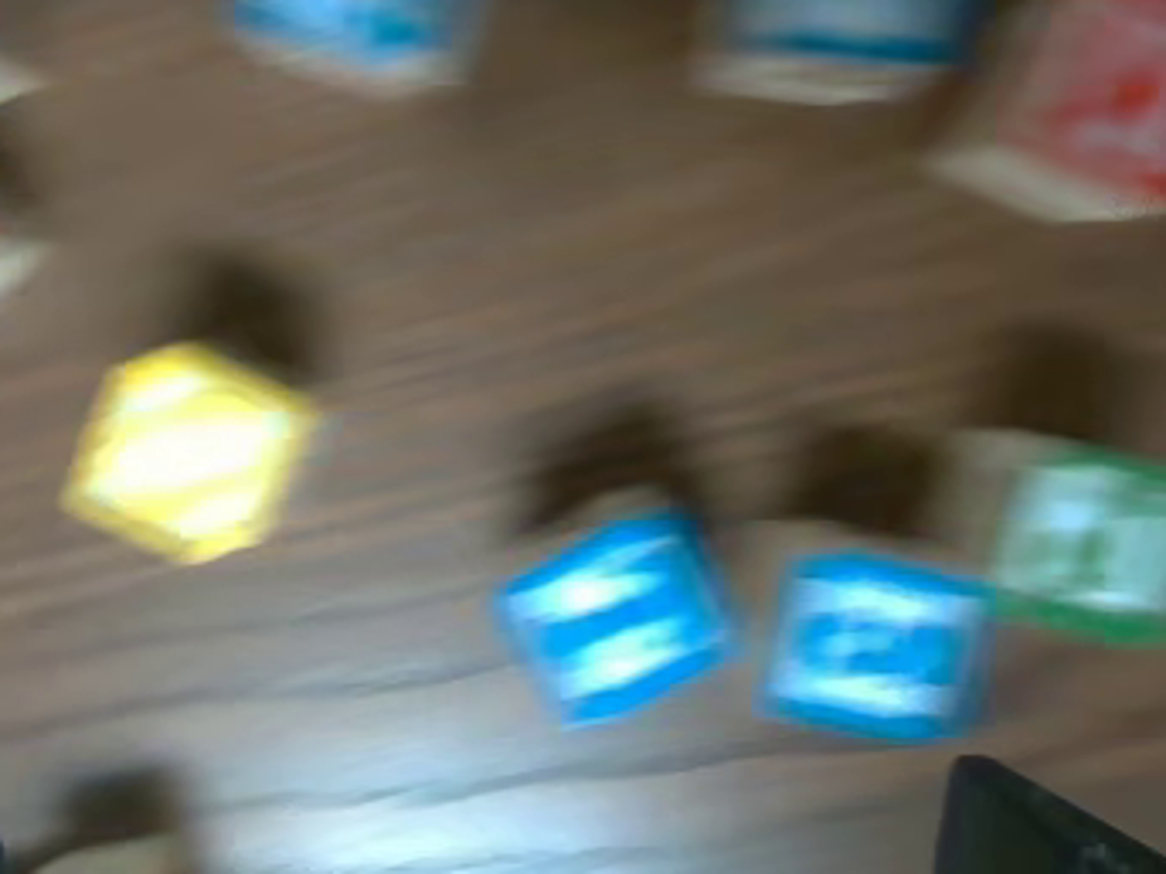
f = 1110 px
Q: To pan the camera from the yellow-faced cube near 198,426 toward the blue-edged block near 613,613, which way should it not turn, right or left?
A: left
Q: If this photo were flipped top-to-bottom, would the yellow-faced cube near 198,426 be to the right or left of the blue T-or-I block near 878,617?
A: left
